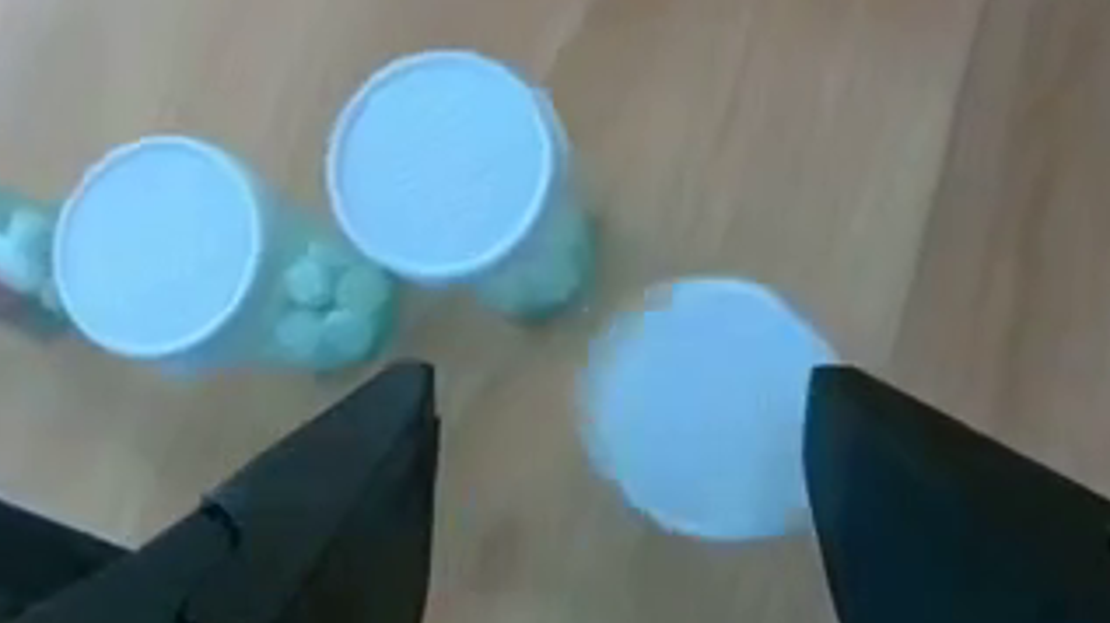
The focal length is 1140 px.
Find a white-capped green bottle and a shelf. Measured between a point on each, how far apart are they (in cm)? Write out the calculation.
White-capped green bottle: pixel (702, 407), depth ≈ 11.9 cm
Shelf: pixel (793, 92), depth ≈ 18.5 cm
Gap across the image ≈ 4.7 cm
Depth gap = 18.5 − 11.9 = 6.6 cm
Straight-line distance = √(gap across the image² + depth gap²) = √(4.7² + 6.6²) = 8.1 cm
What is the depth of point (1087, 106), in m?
0.318
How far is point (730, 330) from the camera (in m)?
0.120
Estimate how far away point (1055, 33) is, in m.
0.323
